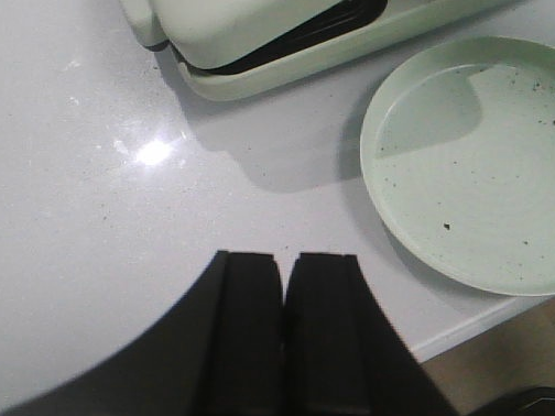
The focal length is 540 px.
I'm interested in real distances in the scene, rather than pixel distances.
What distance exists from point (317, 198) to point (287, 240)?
0.117 feet

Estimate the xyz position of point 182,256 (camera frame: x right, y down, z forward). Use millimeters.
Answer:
(-63, 32, 361)

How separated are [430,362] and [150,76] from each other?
284 mm

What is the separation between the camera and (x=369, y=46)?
36.2 cm

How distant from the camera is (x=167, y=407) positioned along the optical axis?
0.07 m

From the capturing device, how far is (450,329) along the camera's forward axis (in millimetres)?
336

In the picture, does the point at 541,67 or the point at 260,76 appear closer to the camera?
the point at 260,76

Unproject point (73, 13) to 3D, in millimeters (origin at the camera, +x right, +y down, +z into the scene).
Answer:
(-168, -160, 440)

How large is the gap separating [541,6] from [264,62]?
9.13 inches

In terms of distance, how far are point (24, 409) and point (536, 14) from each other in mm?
444

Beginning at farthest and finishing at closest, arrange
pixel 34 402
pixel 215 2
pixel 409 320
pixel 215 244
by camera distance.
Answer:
pixel 215 244 → pixel 409 320 → pixel 215 2 → pixel 34 402

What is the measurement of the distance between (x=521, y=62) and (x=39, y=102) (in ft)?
1.18

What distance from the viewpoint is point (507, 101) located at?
376 millimetres

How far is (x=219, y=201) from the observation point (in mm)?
373

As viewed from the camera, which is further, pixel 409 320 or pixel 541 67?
pixel 541 67

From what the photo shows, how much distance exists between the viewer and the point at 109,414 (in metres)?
0.07

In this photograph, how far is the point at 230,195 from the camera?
0.37 metres

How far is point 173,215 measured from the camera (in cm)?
37.2

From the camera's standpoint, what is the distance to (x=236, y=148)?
0.39 m

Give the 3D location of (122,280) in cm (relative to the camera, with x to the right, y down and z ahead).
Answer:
(-10.1, 4.6, 35.9)

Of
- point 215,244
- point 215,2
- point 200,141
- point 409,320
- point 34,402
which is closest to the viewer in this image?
point 34,402

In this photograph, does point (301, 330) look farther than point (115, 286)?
No
